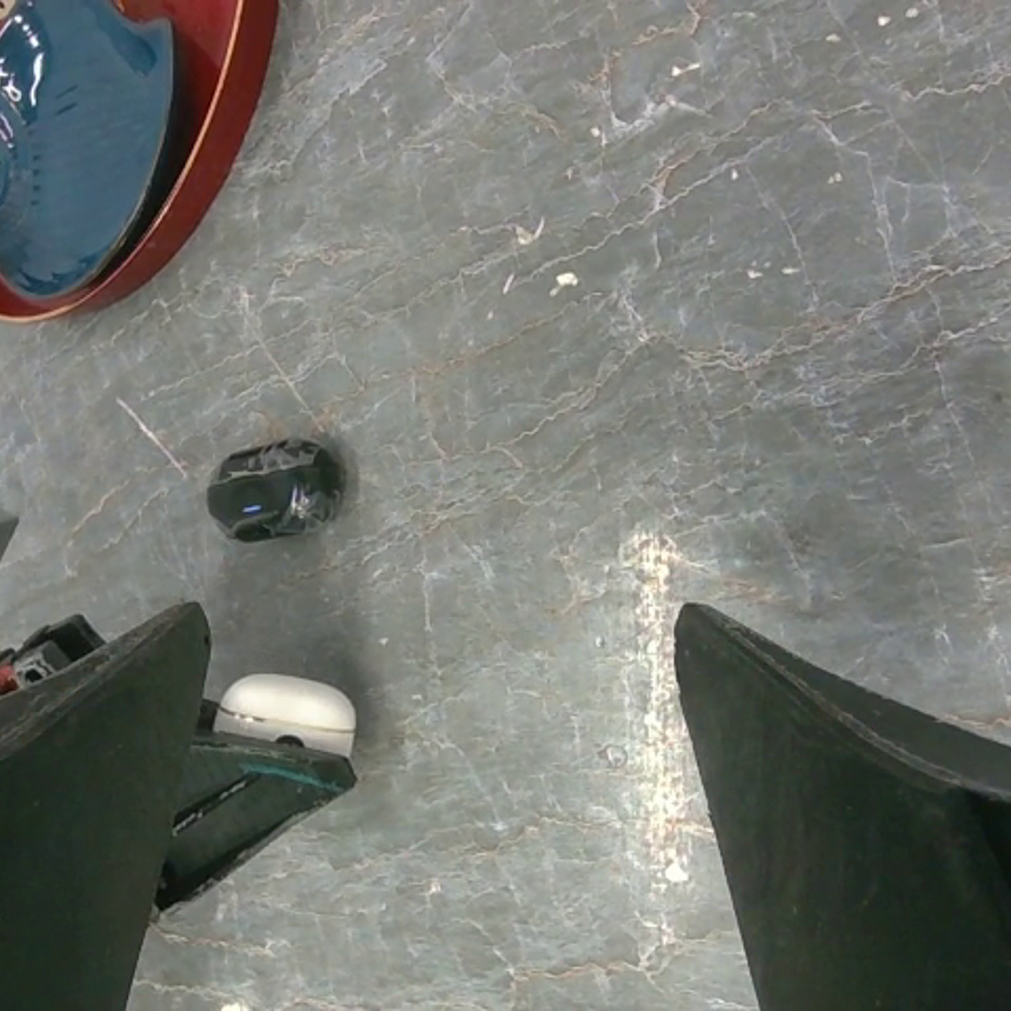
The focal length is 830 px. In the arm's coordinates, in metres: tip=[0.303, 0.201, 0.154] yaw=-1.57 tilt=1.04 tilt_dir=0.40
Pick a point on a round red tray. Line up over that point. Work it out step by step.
Round red tray: at (224, 36)
Where the gripper would land: (685, 589)
Error right in the picture ≈ -0.204 m
Error up in the picture ≈ 0.252 m
Picture right, in the arm's axes = (cos(yaw), sin(yaw)) = (cos(-1.57), sin(-1.57)) = (0.001, -1.000)
Picture up, in the arm's axes = (-sin(yaw), cos(yaw)) = (1.000, 0.001)
Move = error right × picture right + error up × picture up = -0.204 × (0.001, -1.000) + 0.252 × (1.000, 0.001) = (0.252, 0.204) m
Target = tip + move = (0.303, 0.201) + (0.252, 0.204) = (0.555, 0.405) m
Distance to move = √(0.252² + 0.204²) = 0.324 m
Lined up to begin with (within 0.02 m)? 0.324 ≥ 0.02, so no
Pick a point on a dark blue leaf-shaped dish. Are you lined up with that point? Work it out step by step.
Dark blue leaf-shaped dish: at (45, 167)
Where the gripper would land: (685, 589)
Error right in the picture ≈ -0.323 m
Error up in the picture ≈ 0.216 m
Picture right, in the arm's axes = (cos(yaw), sin(yaw)) = (cos(-1.57), sin(-1.57)) = (0.001, -1.000)
Picture up, in the arm's axes = (-sin(yaw), cos(yaw)) = (1.000, 0.001)
Move = error right × picture right + error up × picture up = -0.323 × (0.001, -1.000) + 0.216 × (1.000, 0.001) = (0.216, 0.323) m
Target = tip + move = (0.303, 0.201) + (0.216, 0.323) = (0.519, 0.524) m
Distance to move = √(0.216² + 0.323²) = 0.389 m
Lined up (within 0.02 m)? 0.389 ≥ 0.02, so no
